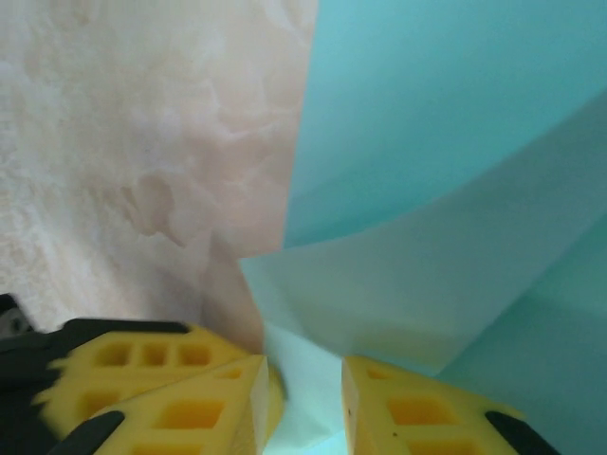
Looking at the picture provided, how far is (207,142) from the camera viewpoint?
116mm

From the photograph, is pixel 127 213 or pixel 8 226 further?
pixel 8 226

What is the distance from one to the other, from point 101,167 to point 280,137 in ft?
0.356

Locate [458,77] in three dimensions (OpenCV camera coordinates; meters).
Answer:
(0.028, -0.028, 0.068)

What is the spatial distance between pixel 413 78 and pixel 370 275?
4.5 cm

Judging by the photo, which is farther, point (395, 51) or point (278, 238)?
point (278, 238)

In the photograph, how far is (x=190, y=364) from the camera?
11.9 cm

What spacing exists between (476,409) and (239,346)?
89mm

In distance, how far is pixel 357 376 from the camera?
76 millimetres

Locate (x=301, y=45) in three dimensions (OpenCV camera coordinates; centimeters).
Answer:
(-0.1, -4.3, 8.6)

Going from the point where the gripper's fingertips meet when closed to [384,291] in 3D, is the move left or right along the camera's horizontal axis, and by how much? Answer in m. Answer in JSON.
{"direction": "right", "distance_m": 0.019}

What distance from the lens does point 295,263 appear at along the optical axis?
0.345ft

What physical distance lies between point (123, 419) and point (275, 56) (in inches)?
3.29

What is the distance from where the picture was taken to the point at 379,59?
0.076 meters

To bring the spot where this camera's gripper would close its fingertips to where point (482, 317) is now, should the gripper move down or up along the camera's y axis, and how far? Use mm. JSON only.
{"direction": "up", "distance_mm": 18}

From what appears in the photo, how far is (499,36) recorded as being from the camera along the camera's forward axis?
0.062 m

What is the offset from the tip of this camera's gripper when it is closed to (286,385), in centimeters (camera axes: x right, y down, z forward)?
(-0.6, 1.5, 2.8)

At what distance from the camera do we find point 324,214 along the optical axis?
0.095m

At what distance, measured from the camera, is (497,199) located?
0.069 meters

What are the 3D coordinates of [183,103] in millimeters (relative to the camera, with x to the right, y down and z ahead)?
(-38, -41, 118)

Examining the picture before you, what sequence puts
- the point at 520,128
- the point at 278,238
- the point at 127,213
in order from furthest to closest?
the point at 127,213, the point at 278,238, the point at 520,128

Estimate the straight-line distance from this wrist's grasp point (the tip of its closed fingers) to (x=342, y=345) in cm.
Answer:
1.3

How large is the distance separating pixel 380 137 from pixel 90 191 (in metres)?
0.156

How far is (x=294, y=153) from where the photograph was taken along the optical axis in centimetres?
9.6

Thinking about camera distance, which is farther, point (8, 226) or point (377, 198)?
point (8, 226)

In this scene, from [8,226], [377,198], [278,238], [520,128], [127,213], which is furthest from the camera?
[8,226]

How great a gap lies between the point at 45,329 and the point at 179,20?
307 mm
